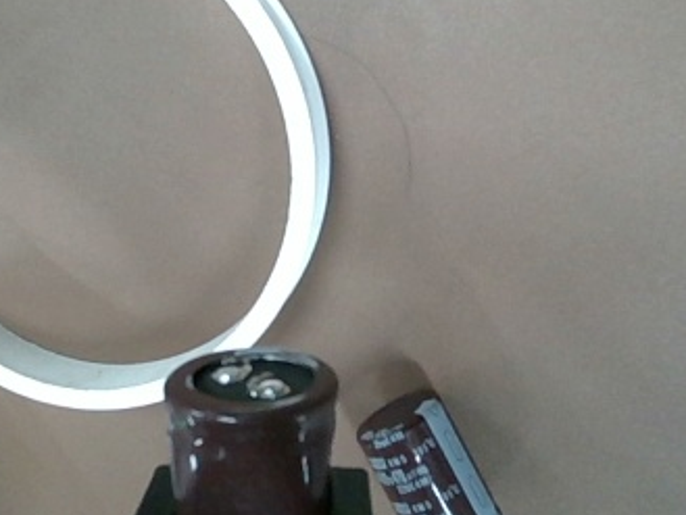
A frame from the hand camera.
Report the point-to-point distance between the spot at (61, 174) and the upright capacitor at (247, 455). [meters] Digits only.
0.177
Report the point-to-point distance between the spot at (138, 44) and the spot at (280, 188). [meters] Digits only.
0.066
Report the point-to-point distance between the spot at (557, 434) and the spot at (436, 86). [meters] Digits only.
0.119
